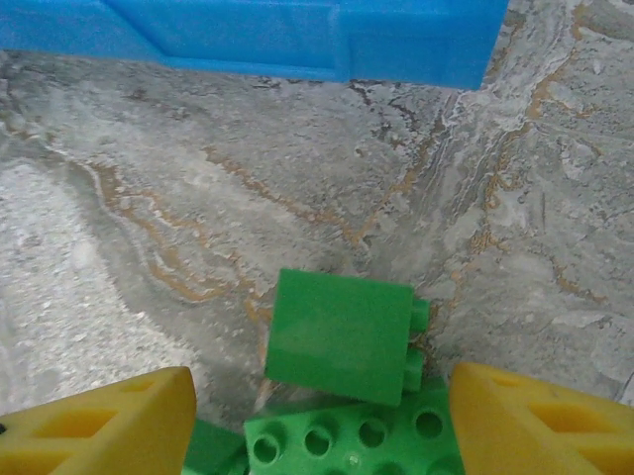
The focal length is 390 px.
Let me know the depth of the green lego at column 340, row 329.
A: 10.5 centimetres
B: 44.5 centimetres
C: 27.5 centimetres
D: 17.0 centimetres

A

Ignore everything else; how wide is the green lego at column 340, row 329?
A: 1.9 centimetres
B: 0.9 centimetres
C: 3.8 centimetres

C

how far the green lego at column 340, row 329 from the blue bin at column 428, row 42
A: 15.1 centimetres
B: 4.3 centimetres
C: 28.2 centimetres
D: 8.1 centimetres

D

